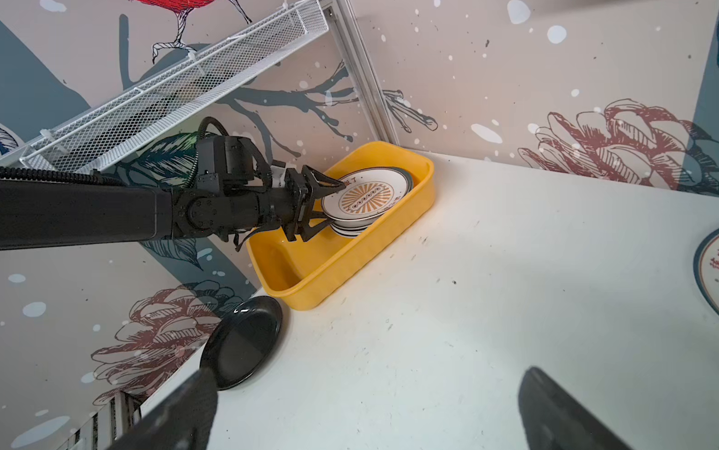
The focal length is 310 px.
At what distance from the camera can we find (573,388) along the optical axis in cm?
30.6

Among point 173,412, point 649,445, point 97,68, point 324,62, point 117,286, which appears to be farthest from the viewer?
point 324,62

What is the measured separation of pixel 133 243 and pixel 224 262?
0.513 ft

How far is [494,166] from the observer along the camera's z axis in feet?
1.893

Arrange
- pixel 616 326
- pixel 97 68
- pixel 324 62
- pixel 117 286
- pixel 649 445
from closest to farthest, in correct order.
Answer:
pixel 649 445, pixel 616 326, pixel 97 68, pixel 117 286, pixel 324 62

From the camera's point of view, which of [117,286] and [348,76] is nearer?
[117,286]

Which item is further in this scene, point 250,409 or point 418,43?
point 418,43

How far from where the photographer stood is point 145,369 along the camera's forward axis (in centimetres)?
59.5

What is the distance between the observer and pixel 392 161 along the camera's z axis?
2.137ft

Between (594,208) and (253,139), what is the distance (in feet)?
1.927

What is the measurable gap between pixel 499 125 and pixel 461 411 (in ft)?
1.440

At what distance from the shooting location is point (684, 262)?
337mm

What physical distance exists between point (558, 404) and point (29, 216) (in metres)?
0.369

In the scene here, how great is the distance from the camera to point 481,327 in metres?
0.384

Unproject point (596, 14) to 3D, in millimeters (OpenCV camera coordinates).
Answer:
(292, -243, 356)

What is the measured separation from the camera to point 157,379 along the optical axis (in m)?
0.614

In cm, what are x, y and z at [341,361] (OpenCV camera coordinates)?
(-2.4, 17.5, 43.5)

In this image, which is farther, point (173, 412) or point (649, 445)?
point (649, 445)

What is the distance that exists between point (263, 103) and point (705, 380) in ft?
2.267

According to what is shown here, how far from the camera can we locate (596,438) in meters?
0.067

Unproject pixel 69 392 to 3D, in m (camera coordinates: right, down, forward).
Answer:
(-0.476, 0.256, 0.535)

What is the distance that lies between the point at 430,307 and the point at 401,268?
3.38 inches

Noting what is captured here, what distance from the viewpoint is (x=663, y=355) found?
0.293 m
